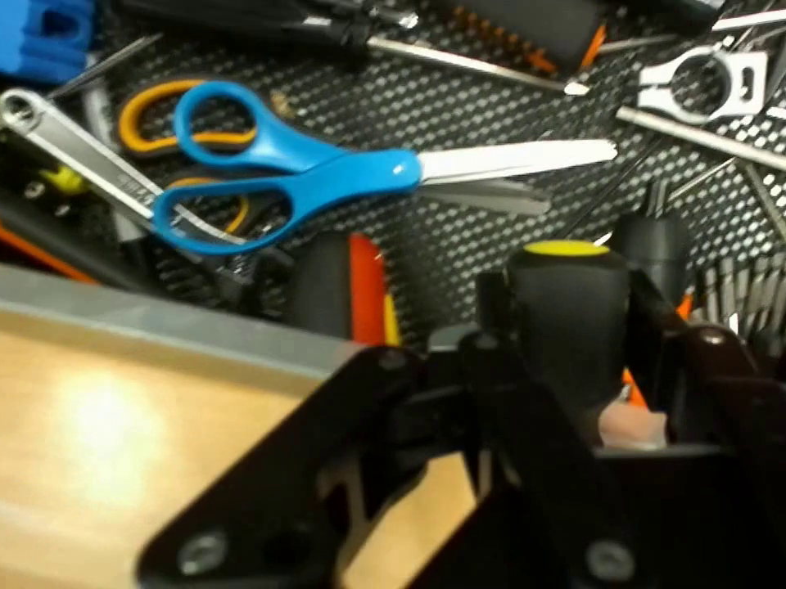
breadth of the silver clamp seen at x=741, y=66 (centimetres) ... 4
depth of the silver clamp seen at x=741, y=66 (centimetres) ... 28
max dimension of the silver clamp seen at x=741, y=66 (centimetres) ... 6
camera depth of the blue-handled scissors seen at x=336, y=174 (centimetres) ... 30
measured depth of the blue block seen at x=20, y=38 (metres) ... 0.26
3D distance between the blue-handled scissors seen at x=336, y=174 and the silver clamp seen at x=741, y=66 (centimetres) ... 20
